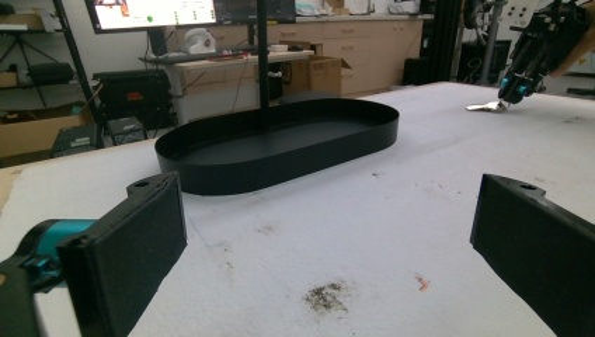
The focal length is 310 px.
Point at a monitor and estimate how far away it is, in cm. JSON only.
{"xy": [118, 16], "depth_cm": 138.6}
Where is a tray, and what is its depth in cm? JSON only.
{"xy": [239, 152], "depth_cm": 35.7}
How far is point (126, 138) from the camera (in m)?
1.525
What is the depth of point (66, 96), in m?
2.449
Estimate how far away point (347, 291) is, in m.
0.168
